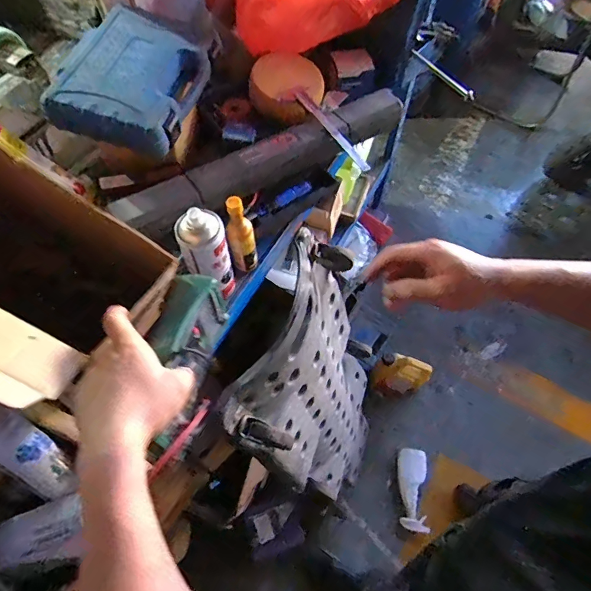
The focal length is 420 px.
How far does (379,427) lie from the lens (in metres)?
1.431

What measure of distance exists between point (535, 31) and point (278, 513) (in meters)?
2.684

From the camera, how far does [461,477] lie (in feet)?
4.503

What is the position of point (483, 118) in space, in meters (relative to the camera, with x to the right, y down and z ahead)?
(1.069, -1.008, 2.393)

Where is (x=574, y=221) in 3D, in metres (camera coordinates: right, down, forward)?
(1.327, -0.350, 1.997)

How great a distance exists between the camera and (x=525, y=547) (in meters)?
0.301

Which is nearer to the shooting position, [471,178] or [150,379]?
[150,379]

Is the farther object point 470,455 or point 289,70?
point 470,455

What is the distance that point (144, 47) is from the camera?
27.08 inches

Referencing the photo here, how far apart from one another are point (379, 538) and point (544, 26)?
247.6 centimetres

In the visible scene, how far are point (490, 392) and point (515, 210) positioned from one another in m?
0.931

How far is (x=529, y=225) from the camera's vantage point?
6.589 ft

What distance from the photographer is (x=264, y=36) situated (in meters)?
0.825

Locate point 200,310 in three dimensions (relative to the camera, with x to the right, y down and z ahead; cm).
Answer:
(-11.3, 1.8, 49.9)

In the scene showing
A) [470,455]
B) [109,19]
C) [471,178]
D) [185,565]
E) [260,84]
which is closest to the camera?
[109,19]

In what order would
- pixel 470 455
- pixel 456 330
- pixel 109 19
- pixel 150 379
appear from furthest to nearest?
pixel 456 330, pixel 470 455, pixel 109 19, pixel 150 379

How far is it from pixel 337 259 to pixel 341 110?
11.63 inches

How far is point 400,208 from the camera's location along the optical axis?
6.677 feet

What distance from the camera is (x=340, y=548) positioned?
1269mm

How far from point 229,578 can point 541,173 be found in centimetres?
214.9

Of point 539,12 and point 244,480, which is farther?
point 539,12

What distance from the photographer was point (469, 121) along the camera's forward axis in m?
2.383

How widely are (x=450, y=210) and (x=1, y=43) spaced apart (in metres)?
1.837
